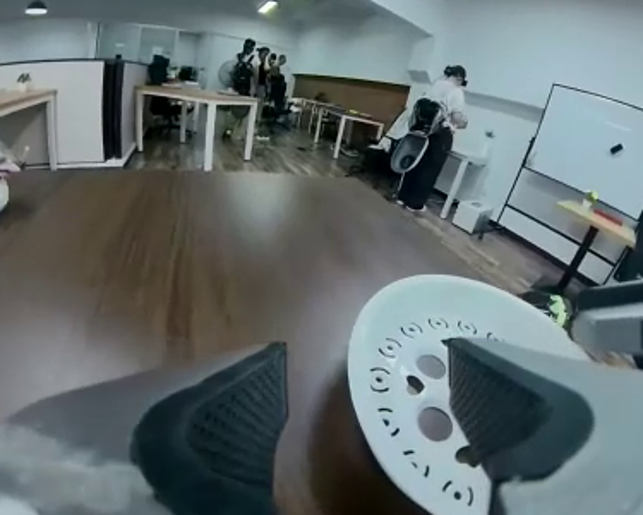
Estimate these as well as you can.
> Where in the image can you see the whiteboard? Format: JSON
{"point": [602, 151]}
